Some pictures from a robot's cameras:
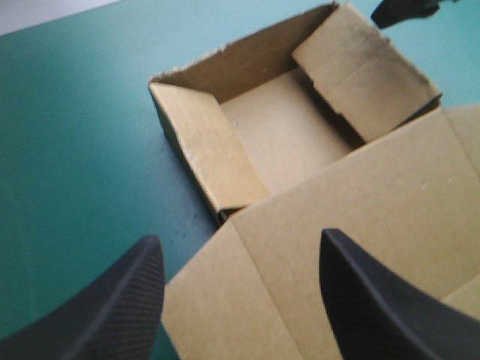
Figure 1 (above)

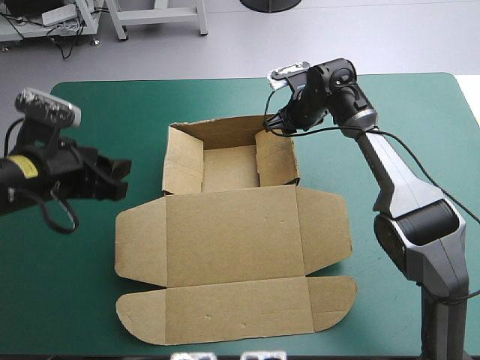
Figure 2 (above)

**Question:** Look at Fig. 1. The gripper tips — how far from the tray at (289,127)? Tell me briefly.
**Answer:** 40.6 cm in a straight line.

